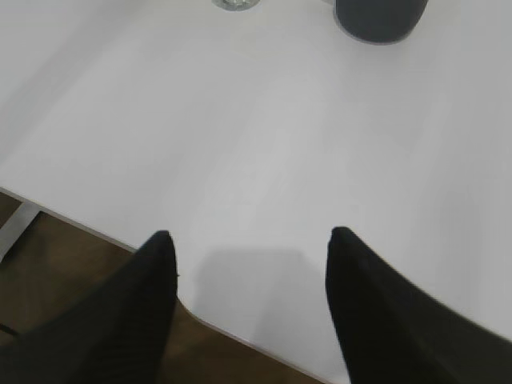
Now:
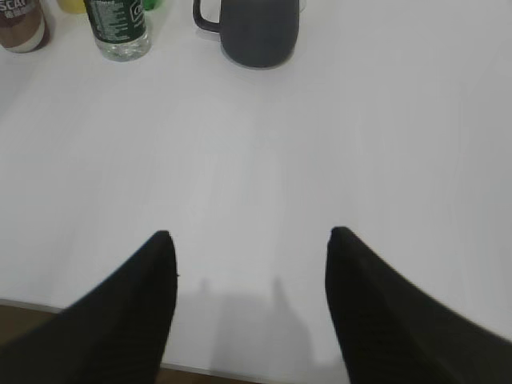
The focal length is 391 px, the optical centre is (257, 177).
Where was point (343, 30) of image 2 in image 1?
[475, 16]
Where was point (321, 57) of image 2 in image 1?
[443, 42]
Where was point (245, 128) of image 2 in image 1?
[341, 106]
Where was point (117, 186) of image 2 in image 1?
[201, 140]
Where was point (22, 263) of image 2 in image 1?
[103, 194]
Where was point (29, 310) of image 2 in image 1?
[102, 240]
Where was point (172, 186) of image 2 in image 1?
[254, 151]
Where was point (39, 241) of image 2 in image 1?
[122, 176]
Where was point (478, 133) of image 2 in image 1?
out of view
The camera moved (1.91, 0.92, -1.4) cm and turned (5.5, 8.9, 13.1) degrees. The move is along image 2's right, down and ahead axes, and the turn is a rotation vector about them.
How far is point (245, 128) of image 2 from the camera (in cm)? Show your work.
Same point in image 1: (341, 106)
Lens distortion: small
Without the rotation = (341, 106) rotated by (-5.5, -8.9, -13.1) degrees = (265, 135)
Shift in x = 265 − 245 = 20 px
Pixels from centre = 265 − 257 = 8 px
Depth = (focal length × move right − pixels from centre × move ahead) / shift = (391 × 1.91 − 8 × (-1.4)) / 20 = (746.81 − (-11.2)) / 20 = 758.01 / 20 = 37.9 cm
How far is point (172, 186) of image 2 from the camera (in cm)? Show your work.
Same point in image 1: (254, 151)
Lens distortion: small
Without the rotation = (254, 151) rotated by (-5.5, -8.9, -13.1) degrees = (192, 197)
Shift in x = 192 − 172 = 20 px
Pixels from centre = 192 − 257 = -65 px
Depth = (focal length × move right − pixels from centre × move ahead) / shift = (391 × 1.91 − (-65) × (-1.4)) / 20 = (746.81 − 91) / 20 = 655.81 / 20 = 32.8 cm
